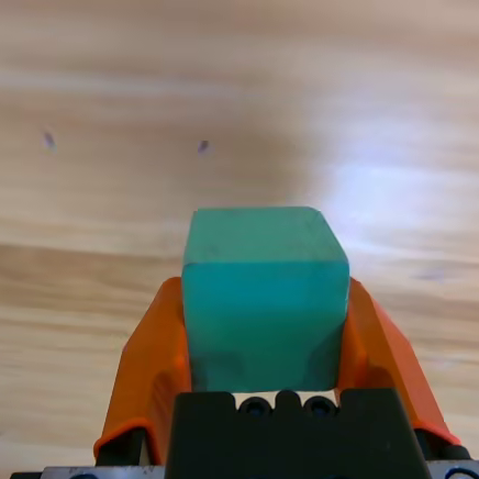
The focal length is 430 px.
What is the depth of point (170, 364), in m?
0.100
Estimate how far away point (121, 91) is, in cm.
17.3
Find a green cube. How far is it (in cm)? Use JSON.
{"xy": [259, 294], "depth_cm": 10.7}
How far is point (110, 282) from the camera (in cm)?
21.4
